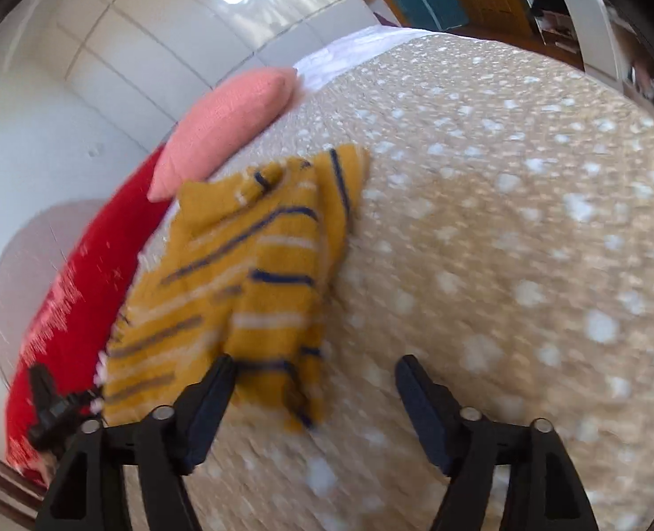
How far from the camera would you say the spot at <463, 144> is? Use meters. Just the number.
0.180
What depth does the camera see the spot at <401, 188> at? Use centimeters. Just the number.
18.8
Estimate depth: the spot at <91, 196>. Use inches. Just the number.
50.2
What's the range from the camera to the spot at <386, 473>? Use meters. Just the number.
0.091
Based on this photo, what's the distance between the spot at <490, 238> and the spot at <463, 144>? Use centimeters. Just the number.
9.8
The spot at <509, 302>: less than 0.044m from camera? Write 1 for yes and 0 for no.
0
